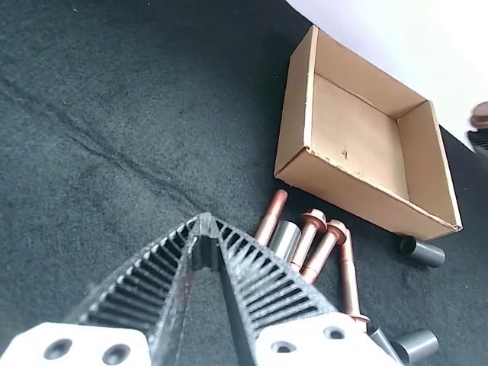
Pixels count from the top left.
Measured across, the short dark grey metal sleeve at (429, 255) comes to 2 cm.
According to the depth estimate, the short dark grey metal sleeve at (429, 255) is 36 cm from the camera.
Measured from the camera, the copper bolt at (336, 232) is 32 cm away.
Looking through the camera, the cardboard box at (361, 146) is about 44 cm away.
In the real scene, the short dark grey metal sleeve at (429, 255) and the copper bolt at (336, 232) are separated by 12 cm, point to point.
